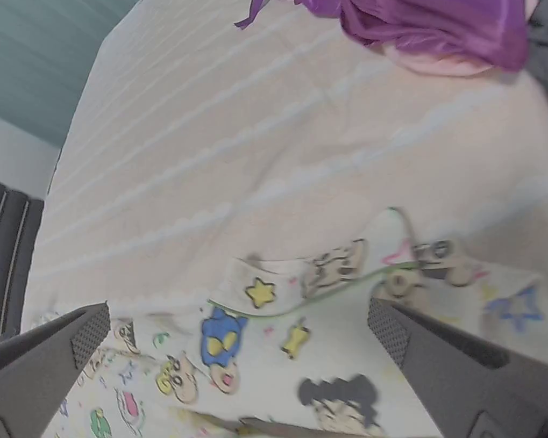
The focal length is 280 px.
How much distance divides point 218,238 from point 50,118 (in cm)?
227.2

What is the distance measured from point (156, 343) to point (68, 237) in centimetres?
37.4

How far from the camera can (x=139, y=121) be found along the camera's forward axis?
1.409ft

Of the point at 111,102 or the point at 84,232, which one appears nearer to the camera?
the point at 84,232

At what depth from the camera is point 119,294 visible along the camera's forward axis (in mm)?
314

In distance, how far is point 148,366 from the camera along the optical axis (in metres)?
0.23

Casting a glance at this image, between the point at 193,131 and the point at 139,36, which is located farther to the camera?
the point at 139,36

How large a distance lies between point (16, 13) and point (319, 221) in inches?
75.59

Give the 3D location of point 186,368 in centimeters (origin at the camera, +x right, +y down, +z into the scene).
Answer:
(-6.4, 11.9, 20.1)

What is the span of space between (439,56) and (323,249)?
168 millimetres

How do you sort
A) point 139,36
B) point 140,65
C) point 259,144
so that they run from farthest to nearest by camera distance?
point 139,36, point 140,65, point 259,144

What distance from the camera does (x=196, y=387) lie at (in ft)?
0.63

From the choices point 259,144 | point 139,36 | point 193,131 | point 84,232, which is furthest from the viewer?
point 139,36

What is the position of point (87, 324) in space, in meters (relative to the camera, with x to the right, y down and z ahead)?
(-0.057, 0.036, 0.075)

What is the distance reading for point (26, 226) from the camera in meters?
1.52

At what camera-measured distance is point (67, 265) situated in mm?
423

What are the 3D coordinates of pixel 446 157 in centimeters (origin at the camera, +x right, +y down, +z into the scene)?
(11.9, -3.8, 17.4)

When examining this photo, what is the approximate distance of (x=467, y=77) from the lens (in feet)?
0.57

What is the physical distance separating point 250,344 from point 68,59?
1.97 meters

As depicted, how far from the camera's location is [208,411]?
184 mm

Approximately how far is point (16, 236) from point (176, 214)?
6.593 feet

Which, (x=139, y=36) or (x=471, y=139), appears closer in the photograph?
(x=471, y=139)

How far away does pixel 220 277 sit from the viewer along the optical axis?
0.798ft
